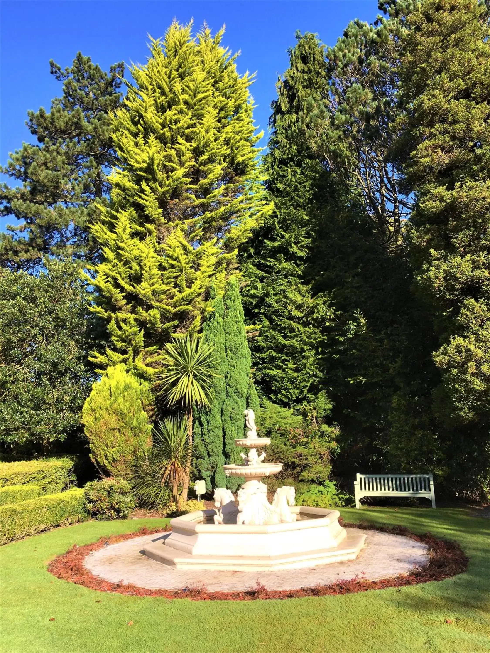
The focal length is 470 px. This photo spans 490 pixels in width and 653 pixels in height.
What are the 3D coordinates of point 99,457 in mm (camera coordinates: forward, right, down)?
(12805, -3994, 3599)

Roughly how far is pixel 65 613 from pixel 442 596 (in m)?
4.40

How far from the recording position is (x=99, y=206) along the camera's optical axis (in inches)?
623

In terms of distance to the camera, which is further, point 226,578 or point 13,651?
point 226,578

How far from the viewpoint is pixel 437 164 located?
42.4 ft

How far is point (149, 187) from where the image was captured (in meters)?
16.1

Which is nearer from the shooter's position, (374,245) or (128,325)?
(128,325)

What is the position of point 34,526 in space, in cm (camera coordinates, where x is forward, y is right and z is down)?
(1072, -485, 461)

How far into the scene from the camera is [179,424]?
14430mm

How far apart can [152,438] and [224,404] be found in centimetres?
248

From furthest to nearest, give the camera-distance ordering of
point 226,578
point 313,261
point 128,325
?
1. point 313,261
2. point 128,325
3. point 226,578

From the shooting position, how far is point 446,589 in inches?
224

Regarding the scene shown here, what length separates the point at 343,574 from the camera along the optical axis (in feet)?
21.8

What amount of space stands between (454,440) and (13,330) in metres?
13.9

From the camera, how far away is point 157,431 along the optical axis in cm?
1418

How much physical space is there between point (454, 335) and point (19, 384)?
12320 millimetres

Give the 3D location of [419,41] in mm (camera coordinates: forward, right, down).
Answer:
(13492, 5048, -8269)

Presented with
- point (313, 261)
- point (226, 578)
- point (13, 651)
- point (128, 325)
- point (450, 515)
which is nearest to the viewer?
point (13, 651)

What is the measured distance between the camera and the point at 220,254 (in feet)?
56.7

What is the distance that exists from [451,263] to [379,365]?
452 centimetres

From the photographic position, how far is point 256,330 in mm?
16734

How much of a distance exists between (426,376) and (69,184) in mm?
17451

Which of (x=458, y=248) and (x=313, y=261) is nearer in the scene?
(x=458, y=248)
